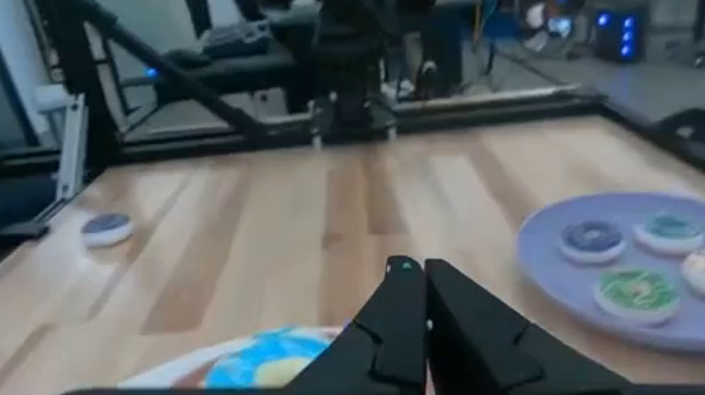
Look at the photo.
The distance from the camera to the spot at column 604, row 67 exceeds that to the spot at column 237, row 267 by 3.341 m.
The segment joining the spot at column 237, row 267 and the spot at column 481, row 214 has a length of 0.241 m.
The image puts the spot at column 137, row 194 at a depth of 0.658 m.
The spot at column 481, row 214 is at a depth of 0.511 m.
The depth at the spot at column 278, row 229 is 0.529 m.
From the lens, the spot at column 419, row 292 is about 0.087 m away.
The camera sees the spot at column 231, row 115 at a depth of 0.767 m.
